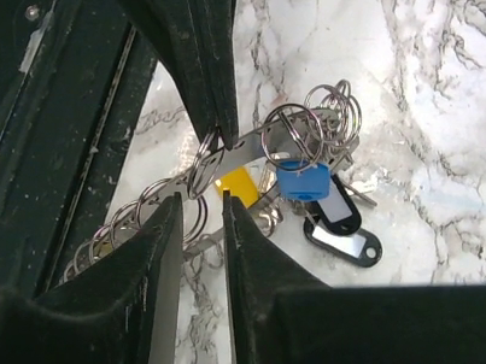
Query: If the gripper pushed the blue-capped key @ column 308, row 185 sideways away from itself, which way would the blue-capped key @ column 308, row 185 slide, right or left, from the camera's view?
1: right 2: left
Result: 1: right
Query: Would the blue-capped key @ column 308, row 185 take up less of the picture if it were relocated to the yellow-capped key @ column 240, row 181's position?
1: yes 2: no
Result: 1: yes
